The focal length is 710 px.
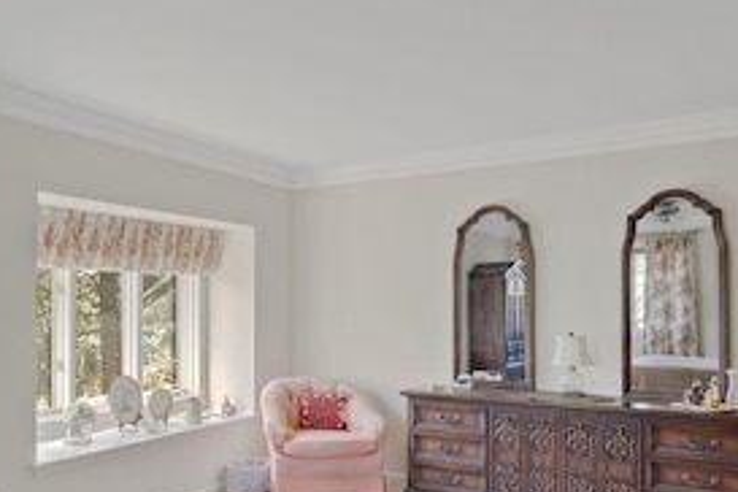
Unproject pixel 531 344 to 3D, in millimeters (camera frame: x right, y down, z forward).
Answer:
(1027, 686, 5057)

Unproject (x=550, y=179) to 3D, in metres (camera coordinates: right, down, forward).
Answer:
(1.13, -0.41, 5.11)

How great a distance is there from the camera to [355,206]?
569cm

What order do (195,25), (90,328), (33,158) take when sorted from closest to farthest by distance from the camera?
(195,25)
(33,158)
(90,328)

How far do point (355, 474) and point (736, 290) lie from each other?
251cm

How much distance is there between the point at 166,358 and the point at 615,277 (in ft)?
10.1

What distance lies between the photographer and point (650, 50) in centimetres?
348

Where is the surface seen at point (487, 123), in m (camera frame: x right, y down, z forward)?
(0.65, -0.71, 4.58)

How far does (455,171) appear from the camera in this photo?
5.37 meters

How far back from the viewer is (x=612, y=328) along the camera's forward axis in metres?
4.89

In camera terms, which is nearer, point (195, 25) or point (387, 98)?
point (195, 25)

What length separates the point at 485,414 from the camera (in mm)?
4741

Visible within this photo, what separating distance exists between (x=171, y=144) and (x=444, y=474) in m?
2.82

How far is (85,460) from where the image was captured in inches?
147

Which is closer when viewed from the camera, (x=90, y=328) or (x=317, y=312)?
(x=90, y=328)

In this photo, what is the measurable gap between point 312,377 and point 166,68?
3033mm

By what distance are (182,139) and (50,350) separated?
1.59 metres

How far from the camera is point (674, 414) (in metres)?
4.26

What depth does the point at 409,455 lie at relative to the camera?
16.1ft

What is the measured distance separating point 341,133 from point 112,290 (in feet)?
6.00

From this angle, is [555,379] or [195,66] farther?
[555,379]

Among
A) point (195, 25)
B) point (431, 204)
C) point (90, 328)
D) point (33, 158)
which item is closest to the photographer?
point (195, 25)

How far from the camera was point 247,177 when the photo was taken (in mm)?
5319
